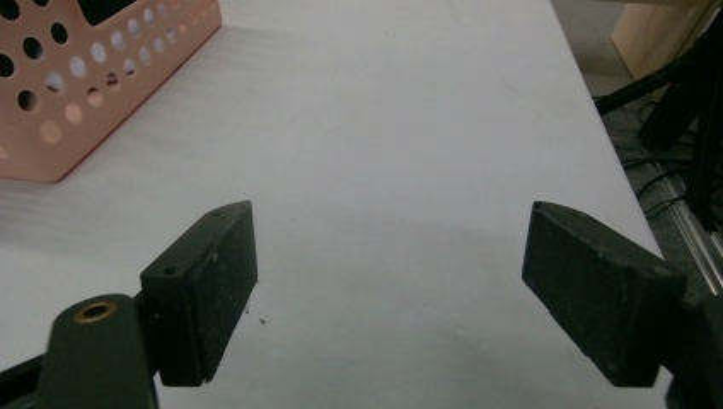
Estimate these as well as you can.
(1) Is point <135, 89> at a shallower depth than point <348, 249>?
A. Yes
B. No
Solution: B.
(2) Of point <188, 128> and point <191, 65>, which has the smaller depth?
A. point <188, 128>
B. point <191, 65>
Solution: A.
(3) How far is point <188, 128> located from point <191, 65>?
A. 8 centimeters
B. 12 centimeters
Solution: A.
(4) From the camera, how far is point <425, 290>?
A. 22 centimeters
B. 8 centimeters
C. 13 centimeters
Solution: C.
(5) Depth estimate for point <89, 258>, please.
A. 4 centimeters
B. 2 centimeters
C. 8 centimeters
D. 15 centimeters
Solution: D.
